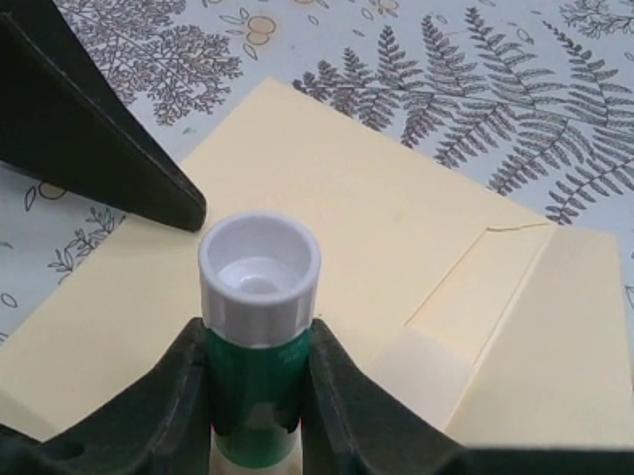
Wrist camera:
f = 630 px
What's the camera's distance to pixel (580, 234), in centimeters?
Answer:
20.5 centimeters.
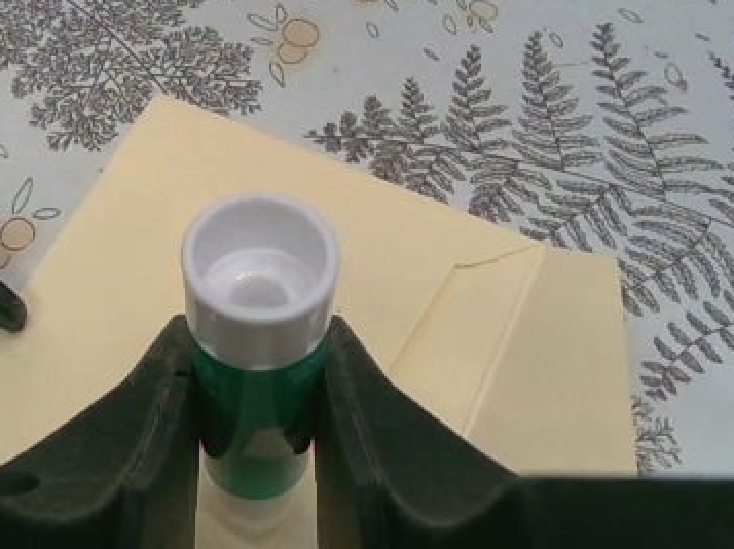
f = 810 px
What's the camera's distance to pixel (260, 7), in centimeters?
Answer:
23.1 centimeters.
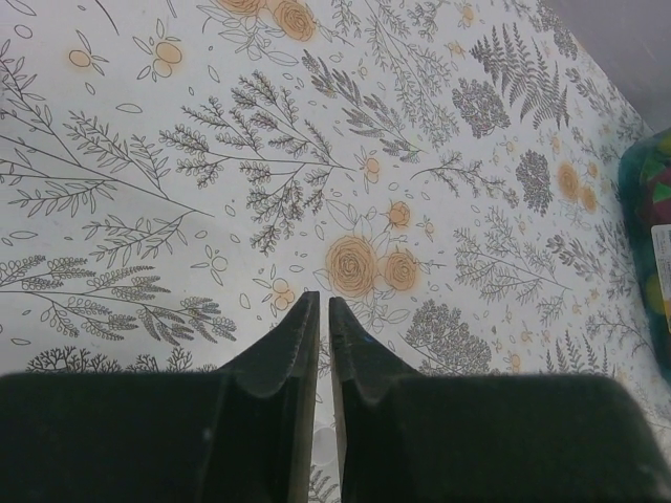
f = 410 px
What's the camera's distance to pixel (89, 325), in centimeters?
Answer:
18.1 centimeters.
